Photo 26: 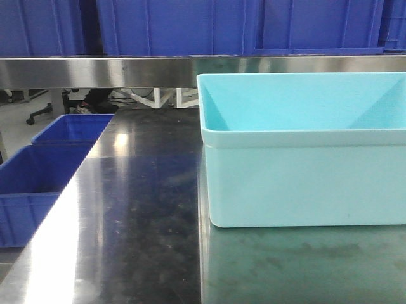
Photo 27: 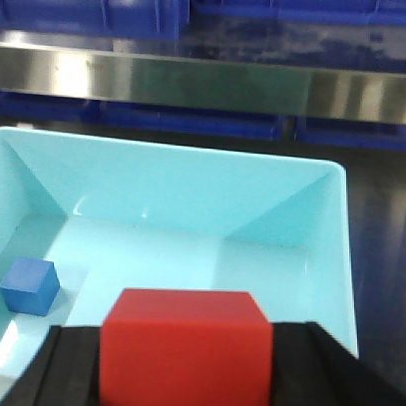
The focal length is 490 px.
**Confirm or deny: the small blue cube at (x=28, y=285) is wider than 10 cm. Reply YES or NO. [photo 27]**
NO

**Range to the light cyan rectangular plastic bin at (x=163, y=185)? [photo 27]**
~46.2 cm

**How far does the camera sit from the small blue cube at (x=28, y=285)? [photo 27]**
~40.3 cm

